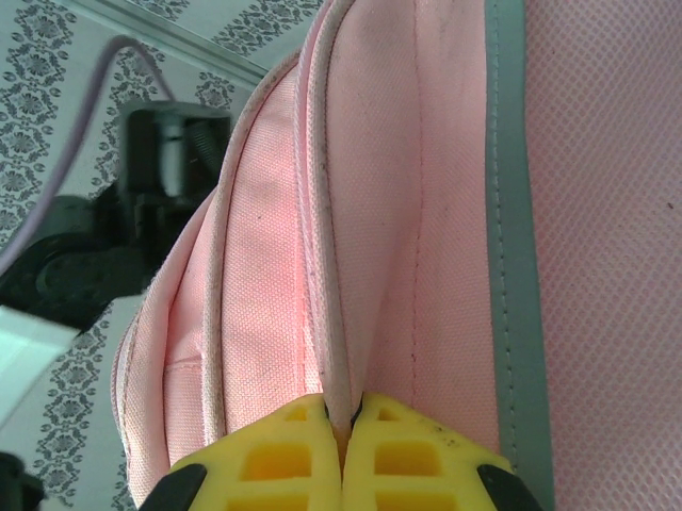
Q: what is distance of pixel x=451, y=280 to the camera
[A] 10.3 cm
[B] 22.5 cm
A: A
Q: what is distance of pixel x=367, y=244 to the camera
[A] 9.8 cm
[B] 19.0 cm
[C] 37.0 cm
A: A
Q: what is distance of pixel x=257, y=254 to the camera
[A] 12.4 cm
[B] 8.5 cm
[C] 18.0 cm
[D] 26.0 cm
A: A
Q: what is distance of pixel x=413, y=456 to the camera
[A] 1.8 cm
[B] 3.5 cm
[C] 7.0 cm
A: C
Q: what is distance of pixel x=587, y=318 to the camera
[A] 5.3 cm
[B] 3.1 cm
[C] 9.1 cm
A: C
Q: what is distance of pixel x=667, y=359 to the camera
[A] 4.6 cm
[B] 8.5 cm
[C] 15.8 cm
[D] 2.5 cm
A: B
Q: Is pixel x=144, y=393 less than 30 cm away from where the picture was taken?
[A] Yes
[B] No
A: A
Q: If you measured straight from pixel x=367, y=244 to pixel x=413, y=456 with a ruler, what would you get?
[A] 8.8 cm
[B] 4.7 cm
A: B
